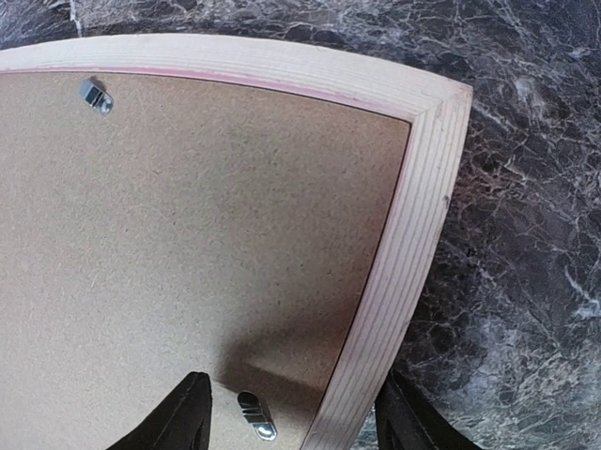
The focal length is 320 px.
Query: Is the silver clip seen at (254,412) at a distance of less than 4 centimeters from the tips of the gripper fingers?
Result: yep
